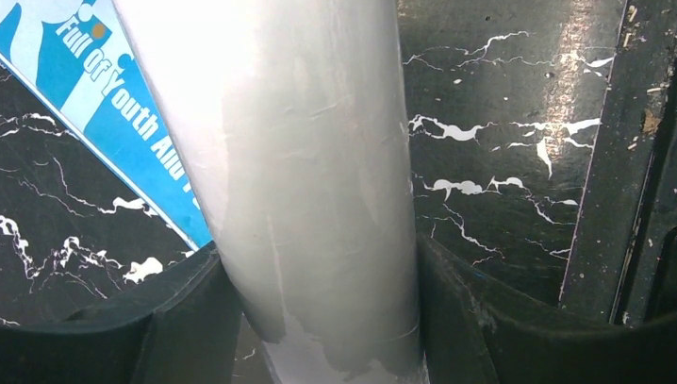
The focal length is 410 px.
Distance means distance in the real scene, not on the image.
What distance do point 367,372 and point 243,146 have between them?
0.071 meters

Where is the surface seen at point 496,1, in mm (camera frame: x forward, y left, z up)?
(238, -92, 111)

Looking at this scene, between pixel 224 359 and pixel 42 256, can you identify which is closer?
pixel 224 359

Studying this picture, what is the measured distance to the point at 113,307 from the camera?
0.079m

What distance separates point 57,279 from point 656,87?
1.497 feet

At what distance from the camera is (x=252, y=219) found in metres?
0.090

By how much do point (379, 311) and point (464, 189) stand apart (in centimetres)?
16.6

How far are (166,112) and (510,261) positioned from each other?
0.738 feet

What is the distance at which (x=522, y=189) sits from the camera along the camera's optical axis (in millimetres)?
245

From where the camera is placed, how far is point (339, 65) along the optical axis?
7.8cm

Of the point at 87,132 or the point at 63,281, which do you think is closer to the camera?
the point at 87,132

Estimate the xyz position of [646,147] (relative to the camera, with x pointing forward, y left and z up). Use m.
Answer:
(0.230, -0.175, 0.025)

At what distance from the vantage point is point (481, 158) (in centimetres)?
24.9

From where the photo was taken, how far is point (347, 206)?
0.090 metres

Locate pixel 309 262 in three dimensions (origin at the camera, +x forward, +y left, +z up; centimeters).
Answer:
(9.4, 0.7, -1.6)

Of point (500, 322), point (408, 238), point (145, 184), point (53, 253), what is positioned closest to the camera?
point (500, 322)

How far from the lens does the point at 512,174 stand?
9.65 inches

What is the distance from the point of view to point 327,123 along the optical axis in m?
0.082

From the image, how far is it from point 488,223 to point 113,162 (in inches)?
10.39

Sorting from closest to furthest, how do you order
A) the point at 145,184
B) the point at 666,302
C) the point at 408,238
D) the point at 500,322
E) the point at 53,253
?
the point at 500,322, the point at 408,238, the point at 666,302, the point at 145,184, the point at 53,253

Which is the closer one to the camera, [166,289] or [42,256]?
[166,289]

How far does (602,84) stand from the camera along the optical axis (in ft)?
0.750
